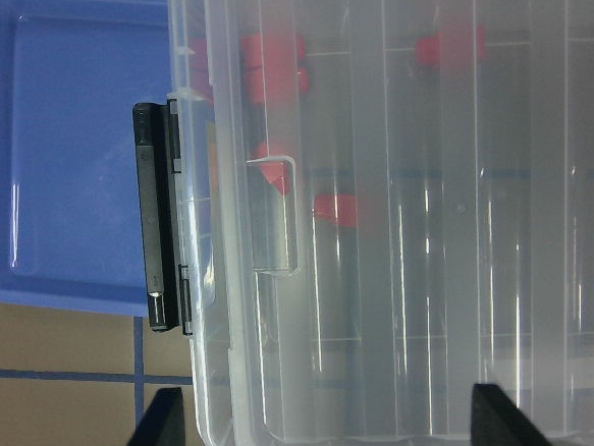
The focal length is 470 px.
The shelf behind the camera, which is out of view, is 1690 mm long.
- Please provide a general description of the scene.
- A large, transparent, ribbed container with a black piece on its left side fills most of the view, and several red items are visible through it. A blue tray-like object lies to the left, above a tan surface with dark blue lines. Dark gripper parts appear at the bottom edge.
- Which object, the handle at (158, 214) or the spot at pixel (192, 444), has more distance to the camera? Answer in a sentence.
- The spot at pixel (192, 444) is more distant.
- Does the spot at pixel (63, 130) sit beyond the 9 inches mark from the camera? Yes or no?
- Yes.
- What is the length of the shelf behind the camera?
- 1690 mm
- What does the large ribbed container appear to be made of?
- It appears to be made of clear plastic.
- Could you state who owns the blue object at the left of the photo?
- The photo does not show who owns the blue object.
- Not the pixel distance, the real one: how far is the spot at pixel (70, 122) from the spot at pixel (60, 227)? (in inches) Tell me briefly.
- Around 4.5 inches.
